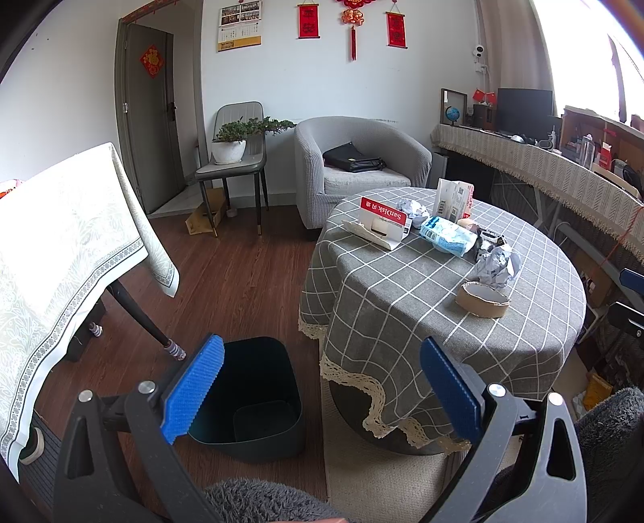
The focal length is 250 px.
Operator: From the camera, how far is the spot at pixel column 405, row 253 (millimetres)? Answer in JSON.
Robot: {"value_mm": 314}
Operator: Does the spot at pixel column 465, row 264 lie farther from the camera than the spot at pixel column 249, row 244? Answer in JSON.
Robot: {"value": false}
Operator: How far from the camera would you say the spot at pixel column 444, row 185 is (millimetres)? Answer in JSON.
Robot: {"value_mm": 374}
Operator: How far off is the spot at pixel column 370, row 460 from whoever took this picture (millimetres)? Answer in JSON.
Robot: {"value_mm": 480}
Operator: How far does the camera sit from the spot at pixel column 335, row 65 (millimetres)? Answer in JSON.
Robot: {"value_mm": 1283}
